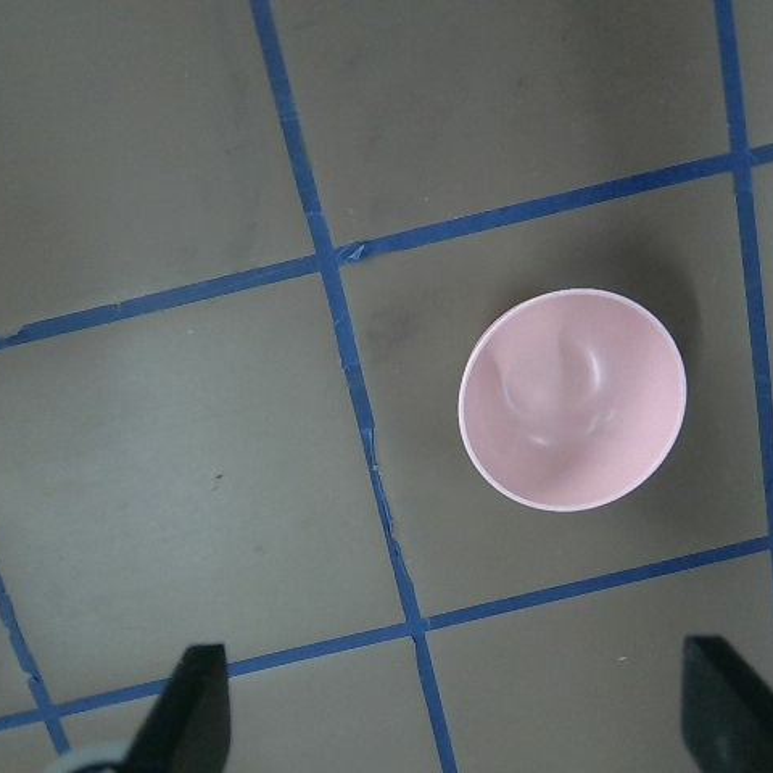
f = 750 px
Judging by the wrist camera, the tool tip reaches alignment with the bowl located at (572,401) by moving up.
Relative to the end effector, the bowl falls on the right.
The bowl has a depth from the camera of 438 mm.
